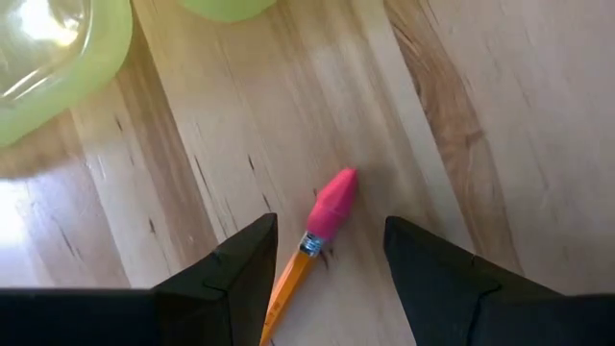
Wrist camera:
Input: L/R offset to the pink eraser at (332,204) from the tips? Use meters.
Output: 0.003 meters to the left
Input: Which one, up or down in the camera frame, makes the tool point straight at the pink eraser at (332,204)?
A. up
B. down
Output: A
